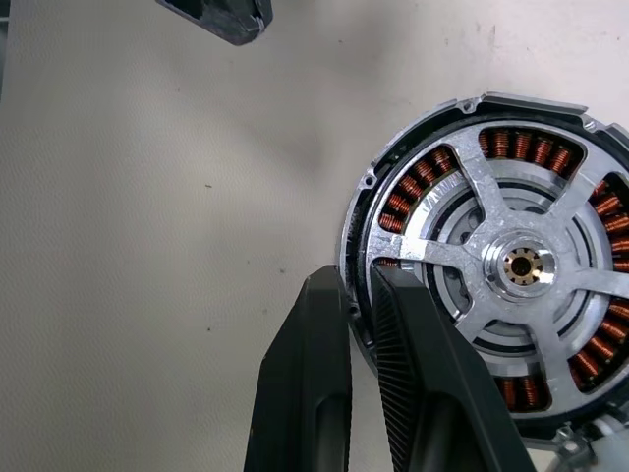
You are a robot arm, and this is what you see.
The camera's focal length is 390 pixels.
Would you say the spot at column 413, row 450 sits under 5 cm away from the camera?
no

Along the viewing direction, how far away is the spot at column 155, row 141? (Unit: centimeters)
12.5 cm

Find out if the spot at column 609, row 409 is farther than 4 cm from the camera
yes

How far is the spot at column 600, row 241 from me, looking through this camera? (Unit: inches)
4.1 in

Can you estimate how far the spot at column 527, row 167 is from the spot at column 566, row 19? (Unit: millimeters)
94 mm

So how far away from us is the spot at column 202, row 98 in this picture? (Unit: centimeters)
12.8 cm

